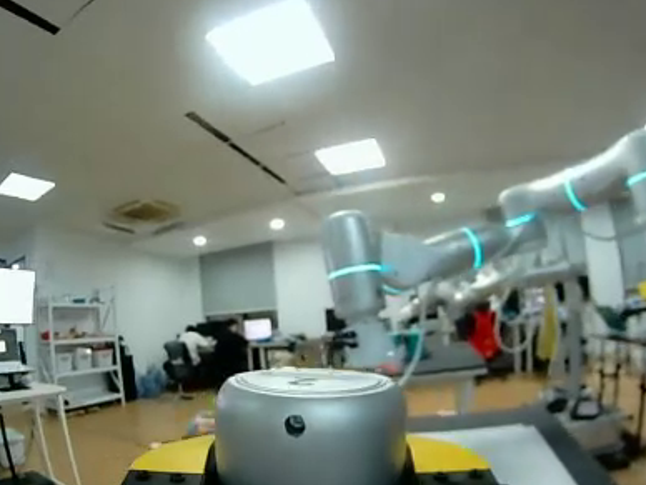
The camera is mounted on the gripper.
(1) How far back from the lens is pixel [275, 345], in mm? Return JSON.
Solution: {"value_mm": 4812}
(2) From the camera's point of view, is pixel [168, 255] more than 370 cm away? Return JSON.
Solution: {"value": true}
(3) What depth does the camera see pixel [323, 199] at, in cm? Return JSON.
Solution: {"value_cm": 441}
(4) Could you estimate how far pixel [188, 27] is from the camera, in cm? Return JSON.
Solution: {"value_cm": 163}
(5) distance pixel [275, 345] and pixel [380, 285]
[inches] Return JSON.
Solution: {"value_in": 176}
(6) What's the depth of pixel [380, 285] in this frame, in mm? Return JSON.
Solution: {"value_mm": 628}
